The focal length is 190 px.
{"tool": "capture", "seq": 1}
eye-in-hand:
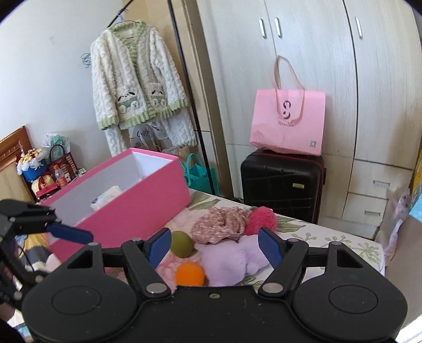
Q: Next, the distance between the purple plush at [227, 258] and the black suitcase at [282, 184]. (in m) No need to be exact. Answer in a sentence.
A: The 3D distance between the purple plush at [227, 258] and the black suitcase at [282, 184] comes to 0.59 metres.
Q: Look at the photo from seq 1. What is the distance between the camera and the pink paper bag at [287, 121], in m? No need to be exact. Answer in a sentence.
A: The pink paper bag at [287, 121] sits 0.72 metres from the camera.
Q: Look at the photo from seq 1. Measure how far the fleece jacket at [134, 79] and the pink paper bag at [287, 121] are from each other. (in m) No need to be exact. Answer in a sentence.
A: Measured point to point, the fleece jacket at [134, 79] and the pink paper bag at [287, 121] are 0.83 metres apart.
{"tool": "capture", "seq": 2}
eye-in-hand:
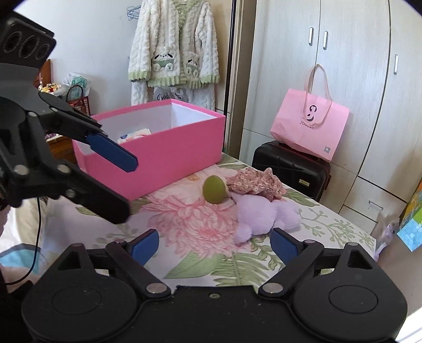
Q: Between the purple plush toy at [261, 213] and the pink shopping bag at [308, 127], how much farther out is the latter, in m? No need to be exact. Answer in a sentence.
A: The distance from the camera to the pink shopping bag at [308, 127] exceeds that to the purple plush toy at [261, 213] by 0.48 metres.
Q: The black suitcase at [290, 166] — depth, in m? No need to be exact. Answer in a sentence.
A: The distance between the camera and the black suitcase at [290, 166] comes out to 0.80 metres.
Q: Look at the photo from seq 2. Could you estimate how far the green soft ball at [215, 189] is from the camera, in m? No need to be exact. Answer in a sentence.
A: The range from the camera to the green soft ball at [215, 189] is 0.32 metres.
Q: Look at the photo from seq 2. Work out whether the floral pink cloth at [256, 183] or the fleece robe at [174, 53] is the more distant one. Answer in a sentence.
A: Of the floral pink cloth at [256, 183] and the fleece robe at [174, 53], the more remote from the camera is the fleece robe.
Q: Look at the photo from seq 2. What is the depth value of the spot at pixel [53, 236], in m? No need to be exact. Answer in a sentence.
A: From the lens, the spot at pixel [53, 236] is about 0.23 metres away.
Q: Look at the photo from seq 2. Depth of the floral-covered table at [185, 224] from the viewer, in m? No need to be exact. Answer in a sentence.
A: From the lens, the floral-covered table at [185, 224] is about 0.29 metres away.
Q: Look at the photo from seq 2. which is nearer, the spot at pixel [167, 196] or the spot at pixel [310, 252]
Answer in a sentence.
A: Of the spot at pixel [167, 196] and the spot at pixel [310, 252], the shallower in depth is the spot at pixel [310, 252].
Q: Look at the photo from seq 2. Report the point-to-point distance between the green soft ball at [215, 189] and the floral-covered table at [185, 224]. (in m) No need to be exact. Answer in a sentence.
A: The straight-line distance between the green soft ball at [215, 189] and the floral-covered table at [185, 224] is 0.08 metres.
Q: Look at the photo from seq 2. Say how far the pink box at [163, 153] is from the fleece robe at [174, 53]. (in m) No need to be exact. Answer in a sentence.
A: Between the pink box at [163, 153] and the fleece robe at [174, 53], the distance is 0.90 metres.
